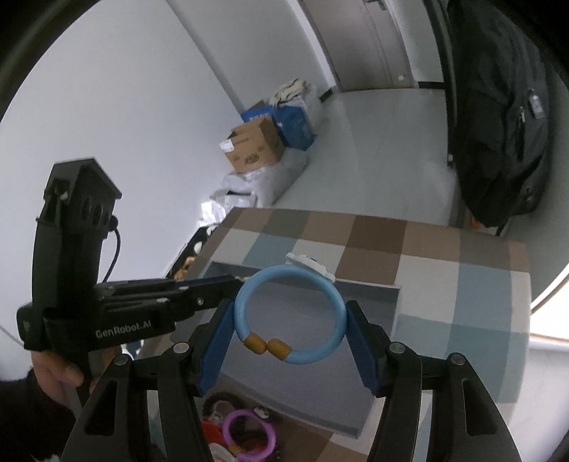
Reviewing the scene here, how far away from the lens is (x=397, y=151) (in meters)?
0.973

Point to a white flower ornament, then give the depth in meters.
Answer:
(309, 264), 0.121 meters

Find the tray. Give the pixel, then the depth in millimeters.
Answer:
[369, 290], 140 millimeters

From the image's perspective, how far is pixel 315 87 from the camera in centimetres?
122.3

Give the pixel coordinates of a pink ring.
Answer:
(249, 437)

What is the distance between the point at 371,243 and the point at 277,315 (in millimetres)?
125

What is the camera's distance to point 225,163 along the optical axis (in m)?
1.146

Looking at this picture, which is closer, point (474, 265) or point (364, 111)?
point (474, 265)

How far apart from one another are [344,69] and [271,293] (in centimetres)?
244.2

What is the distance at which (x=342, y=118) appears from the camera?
1432mm

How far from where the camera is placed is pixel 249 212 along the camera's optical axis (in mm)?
351

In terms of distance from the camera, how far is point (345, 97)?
1767 mm

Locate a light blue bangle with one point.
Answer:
(336,301)

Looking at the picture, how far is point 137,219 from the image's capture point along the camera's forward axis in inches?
32.54

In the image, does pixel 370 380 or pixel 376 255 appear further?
pixel 376 255

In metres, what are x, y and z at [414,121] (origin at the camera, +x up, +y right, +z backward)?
(0.834, 0.822, -1.104)

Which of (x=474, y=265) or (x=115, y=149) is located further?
(x=115, y=149)

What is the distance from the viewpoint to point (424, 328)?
15.1 centimetres

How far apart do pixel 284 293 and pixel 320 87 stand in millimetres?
2303

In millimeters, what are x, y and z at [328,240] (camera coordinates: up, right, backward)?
(8, 44, -255)

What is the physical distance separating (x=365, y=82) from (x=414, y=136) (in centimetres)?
126.5
